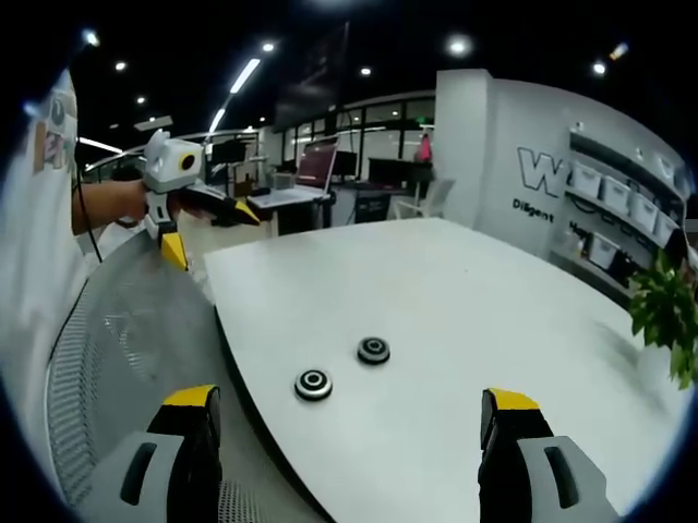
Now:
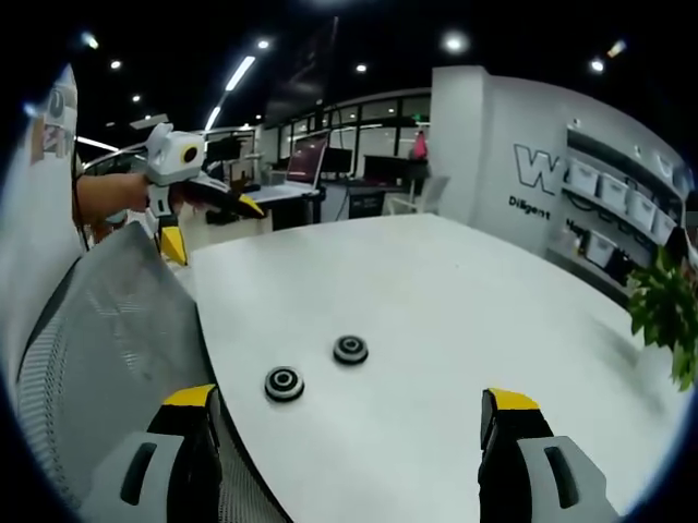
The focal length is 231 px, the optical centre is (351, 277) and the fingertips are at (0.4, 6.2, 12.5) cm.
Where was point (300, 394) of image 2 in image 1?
[329, 394]
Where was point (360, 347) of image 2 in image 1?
[383, 347]
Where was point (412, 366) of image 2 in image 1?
[430, 366]
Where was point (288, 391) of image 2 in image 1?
[318, 391]
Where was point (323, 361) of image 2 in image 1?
[348, 362]
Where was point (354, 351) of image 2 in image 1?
[378, 352]
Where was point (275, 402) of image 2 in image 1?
[306, 401]
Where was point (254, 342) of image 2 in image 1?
[278, 343]
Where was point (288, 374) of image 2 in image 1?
[318, 374]
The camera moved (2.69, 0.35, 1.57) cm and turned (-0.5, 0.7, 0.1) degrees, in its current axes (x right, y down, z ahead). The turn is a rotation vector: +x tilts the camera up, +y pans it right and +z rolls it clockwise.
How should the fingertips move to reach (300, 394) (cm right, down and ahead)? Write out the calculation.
In image 1: (329, 394)
Lens distortion: too large to triangulate
Depth by eye ≈ 22.5 cm
Right of the camera ≈ -5.6 cm
Down from the camera ≈ 12.8 cm
From the fingertips = (right, down, depth) - fingertips = (-5.6, 12.8, 22.5) - (0.4, 6.2, 12.5) = (-6.0, 6.6, 10.0) cm
Between the fingers? no
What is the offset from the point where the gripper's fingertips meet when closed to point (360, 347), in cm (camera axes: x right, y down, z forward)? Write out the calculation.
In image 1: (383, 347)
Lens distortion: small
With the camera's turn undone = (383, 347) rotated by (0.5, -0.7, -0.1) degrees = (380, 345)
Shift in x = 380 - 360 = 20 px
Pixels from centre = 380 - 351 = 29 px
Depth = (focal length * move right - pixels from centre * move ahead) / shift = (231 * 2.69 - 29 * 1.57) / 20 = (621.39 - 45.53) / 20 = 575.86 / 20 = 28.8 cm
Right of the camera ≈ 1.1 cm
Down from the camera ≈ 9.0 cm
From the fingertips = (right, down, depth) - fingertips = (1.1, 9.0, 28.8) - (0.4, 6.2, 12.5) = (0.7, 2.8, 16.3) cm
Between the fingers? no
